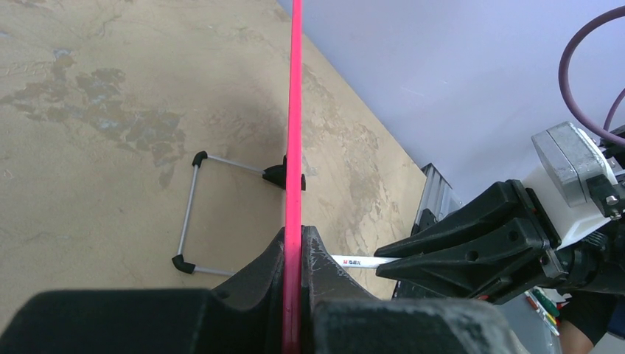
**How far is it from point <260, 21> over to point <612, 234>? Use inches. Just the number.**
26.9

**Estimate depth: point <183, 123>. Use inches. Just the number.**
16.8

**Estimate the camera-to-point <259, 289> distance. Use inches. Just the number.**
3.0

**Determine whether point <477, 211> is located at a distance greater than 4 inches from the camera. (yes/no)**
yes

